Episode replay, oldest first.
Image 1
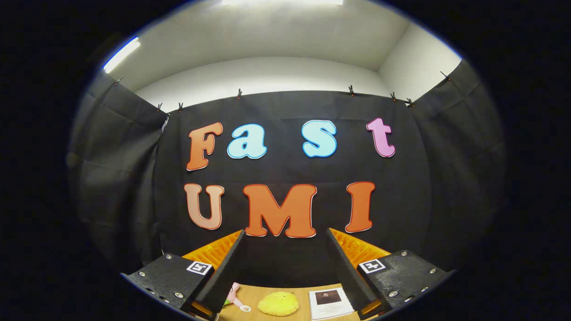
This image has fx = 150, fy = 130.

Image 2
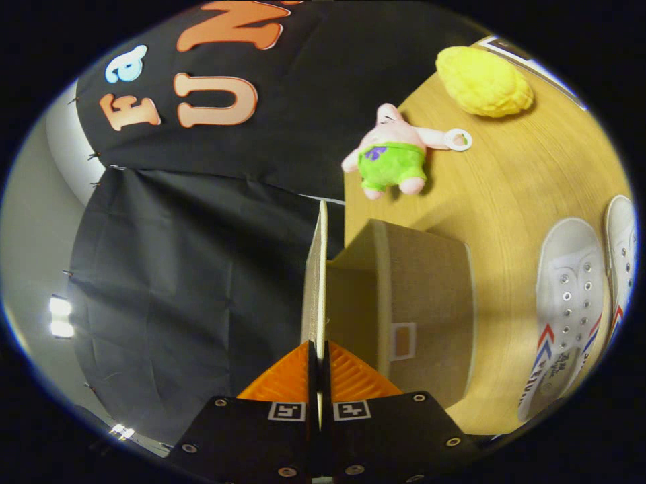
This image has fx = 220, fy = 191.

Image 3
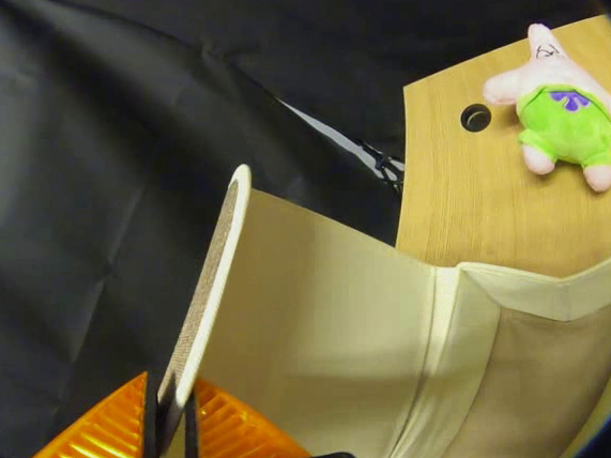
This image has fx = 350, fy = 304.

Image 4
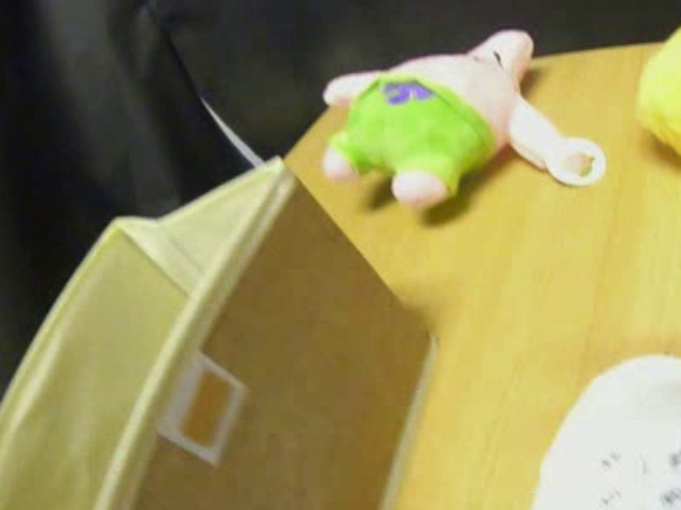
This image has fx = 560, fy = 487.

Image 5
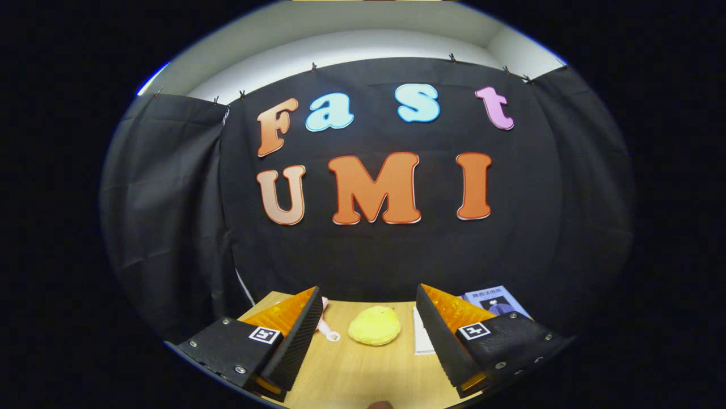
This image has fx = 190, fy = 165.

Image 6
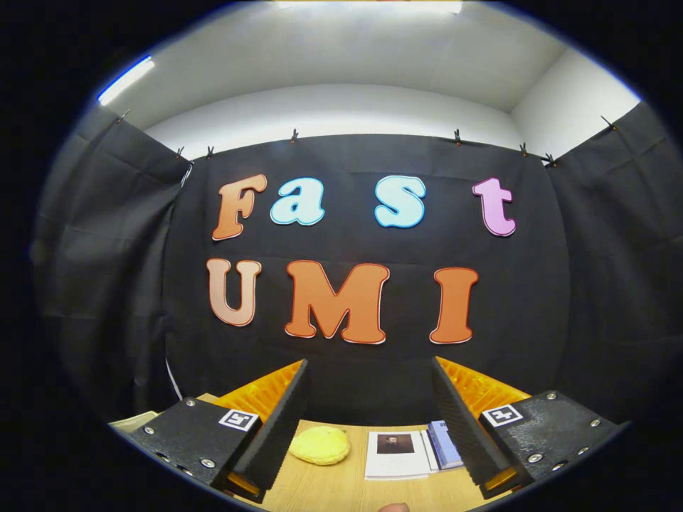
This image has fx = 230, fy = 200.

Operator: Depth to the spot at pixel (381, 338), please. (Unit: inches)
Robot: The depth is 30.9 inches.
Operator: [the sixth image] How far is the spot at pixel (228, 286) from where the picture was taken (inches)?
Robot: 37.6 inches from the camera.
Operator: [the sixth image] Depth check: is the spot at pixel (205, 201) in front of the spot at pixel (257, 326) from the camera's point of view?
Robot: no
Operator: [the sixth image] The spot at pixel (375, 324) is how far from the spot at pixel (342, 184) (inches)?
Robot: About 26.3 inches apart.
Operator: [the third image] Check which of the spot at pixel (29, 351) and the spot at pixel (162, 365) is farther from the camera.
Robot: The spot at pixel (162, 365).
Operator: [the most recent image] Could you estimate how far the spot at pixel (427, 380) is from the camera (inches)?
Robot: 28.1 inches or so.
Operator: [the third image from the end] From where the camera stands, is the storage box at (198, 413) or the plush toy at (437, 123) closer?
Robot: The storage box is closest.
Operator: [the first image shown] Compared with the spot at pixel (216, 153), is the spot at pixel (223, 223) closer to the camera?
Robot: yes
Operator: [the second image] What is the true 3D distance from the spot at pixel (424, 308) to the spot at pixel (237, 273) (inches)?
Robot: Best guess: 29.6 inches.
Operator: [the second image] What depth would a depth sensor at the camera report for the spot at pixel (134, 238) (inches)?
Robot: Maybe 29.5 inches.
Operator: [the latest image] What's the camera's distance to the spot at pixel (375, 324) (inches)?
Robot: Looks like 31.5 inches.
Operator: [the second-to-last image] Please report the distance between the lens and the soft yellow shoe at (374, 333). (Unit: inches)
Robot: 17.9 inches.
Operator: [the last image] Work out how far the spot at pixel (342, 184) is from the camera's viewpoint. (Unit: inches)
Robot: 38.0 inches from the camera.
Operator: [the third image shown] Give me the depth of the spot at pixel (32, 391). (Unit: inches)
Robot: The depth is 19.3 inches.
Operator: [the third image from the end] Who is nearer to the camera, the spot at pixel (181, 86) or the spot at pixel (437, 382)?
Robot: The spot at pixel (437, 382), I think.
